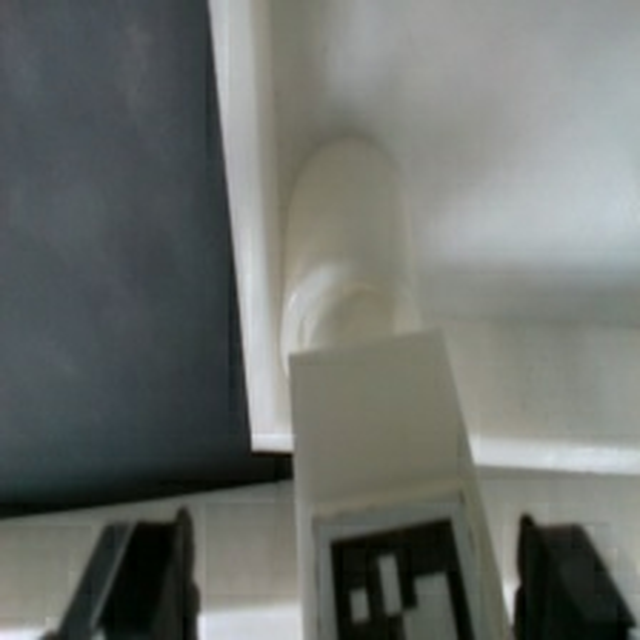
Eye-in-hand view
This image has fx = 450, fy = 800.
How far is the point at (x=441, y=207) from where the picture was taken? 12.3 cm
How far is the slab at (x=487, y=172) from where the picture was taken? 11.8 cm
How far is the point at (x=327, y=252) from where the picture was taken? 10.1 cm
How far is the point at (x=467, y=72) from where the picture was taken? 10.7 cm
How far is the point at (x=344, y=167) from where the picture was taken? 11.1 cm
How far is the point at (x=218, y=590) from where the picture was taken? 17.4 cm
